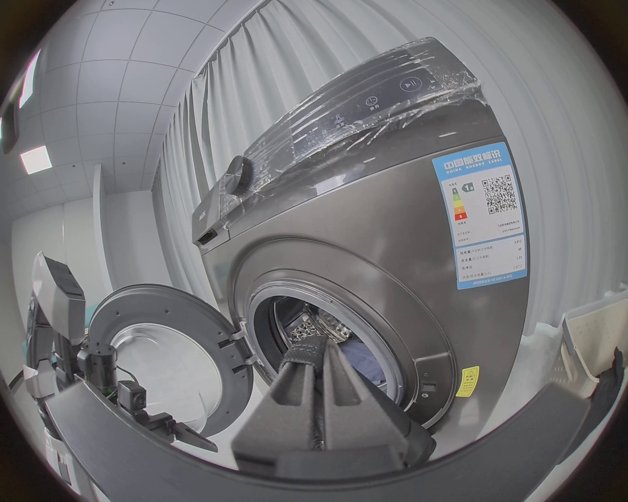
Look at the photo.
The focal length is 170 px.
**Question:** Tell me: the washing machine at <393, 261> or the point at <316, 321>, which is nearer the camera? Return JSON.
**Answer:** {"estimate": "washing machine at <393, 261>"}

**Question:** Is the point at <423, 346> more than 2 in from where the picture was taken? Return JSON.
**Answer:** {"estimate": true}

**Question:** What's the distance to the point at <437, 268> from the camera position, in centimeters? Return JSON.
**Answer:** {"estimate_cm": 12.5}

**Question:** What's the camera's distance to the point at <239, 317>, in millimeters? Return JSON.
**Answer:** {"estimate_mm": 377}

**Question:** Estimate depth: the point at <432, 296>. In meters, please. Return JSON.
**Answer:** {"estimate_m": 0.132}

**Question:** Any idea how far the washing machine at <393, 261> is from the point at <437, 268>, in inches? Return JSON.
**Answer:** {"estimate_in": 1.5}

